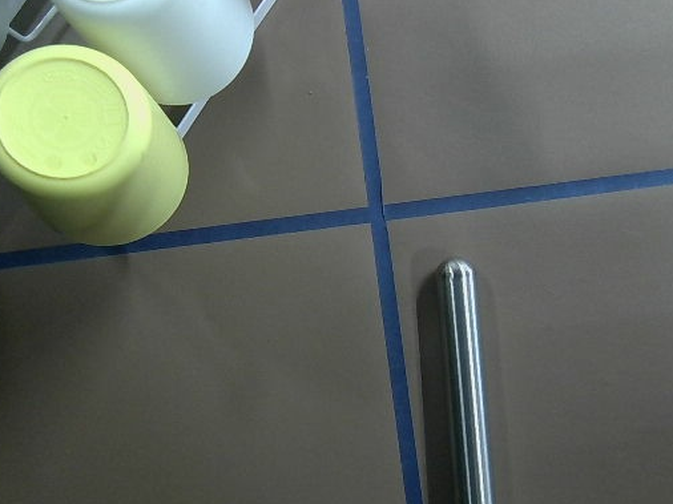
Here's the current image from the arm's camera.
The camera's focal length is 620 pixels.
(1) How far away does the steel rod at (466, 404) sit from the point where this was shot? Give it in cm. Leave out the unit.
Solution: 36
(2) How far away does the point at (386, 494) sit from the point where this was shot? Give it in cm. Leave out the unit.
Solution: 37
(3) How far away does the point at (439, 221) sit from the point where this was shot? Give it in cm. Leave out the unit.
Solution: 37
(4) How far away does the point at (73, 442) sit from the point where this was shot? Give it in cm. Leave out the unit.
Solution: 38
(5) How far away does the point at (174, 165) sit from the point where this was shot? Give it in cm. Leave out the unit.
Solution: 27
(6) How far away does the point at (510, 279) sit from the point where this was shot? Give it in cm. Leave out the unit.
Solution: 37
